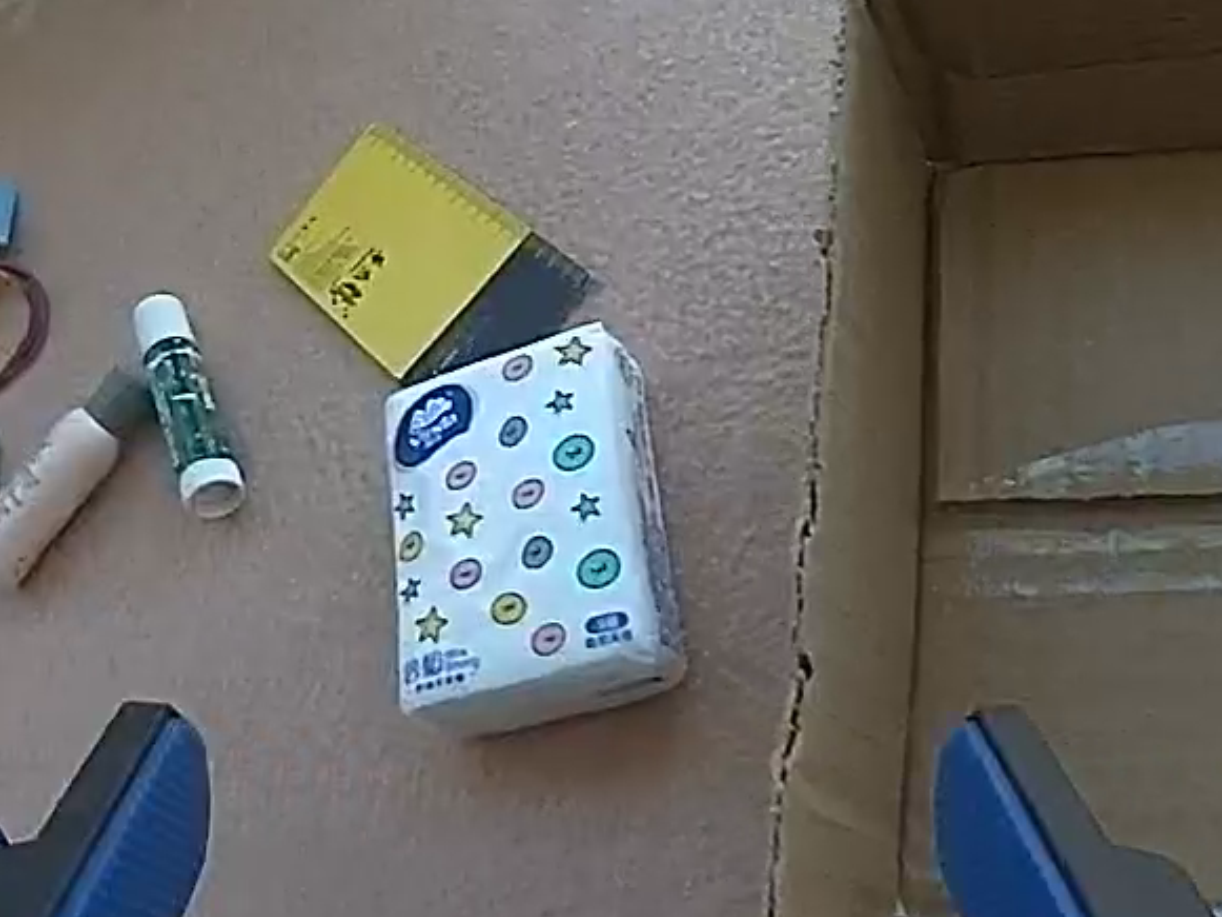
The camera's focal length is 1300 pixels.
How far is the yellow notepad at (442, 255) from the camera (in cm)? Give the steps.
Real size ~ 5.1 cm
Edges: (364, 355), (488, 198)
Apparent size = sqrt((488 - 364)**2 + (355 - 198)**2) = 200 px
Depth = focal length * real size / apparent size = 1300 * 5.1 / 200 = 33.1 cm
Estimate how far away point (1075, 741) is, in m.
0.21
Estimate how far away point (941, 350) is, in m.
0.26
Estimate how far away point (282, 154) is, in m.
0.38
